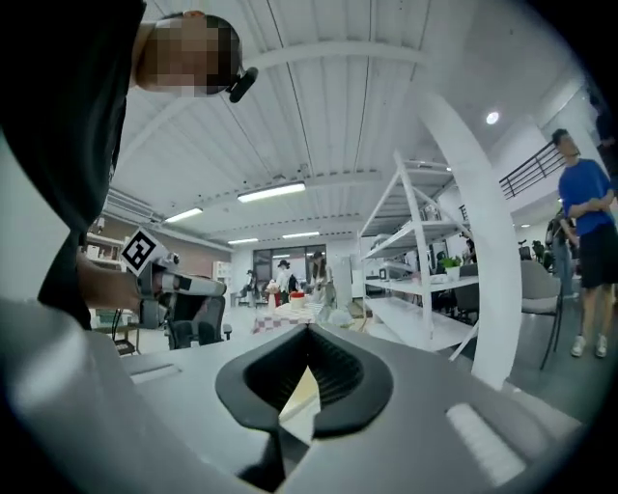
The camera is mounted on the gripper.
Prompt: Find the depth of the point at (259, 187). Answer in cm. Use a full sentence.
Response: The camera is separated from the point at (259, 187) by 266.6 cm.

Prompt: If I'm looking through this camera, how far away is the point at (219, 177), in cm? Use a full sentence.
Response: The point at (219, 177) sits 218.9 cm from the camera.

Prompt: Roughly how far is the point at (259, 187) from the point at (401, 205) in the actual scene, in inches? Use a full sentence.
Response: The point at (259, 187) and the point at (401, 205) sit about 97.0 in from each other.

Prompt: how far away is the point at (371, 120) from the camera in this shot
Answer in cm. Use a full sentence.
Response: In this image, the depth of the point at (371, 120) is roughly 138.4 cm.

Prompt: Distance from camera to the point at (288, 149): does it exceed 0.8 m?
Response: yep

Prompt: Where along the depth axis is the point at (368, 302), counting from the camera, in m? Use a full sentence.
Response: From where the picture was taken, the point at (368, 302) is about 2.428 m away.

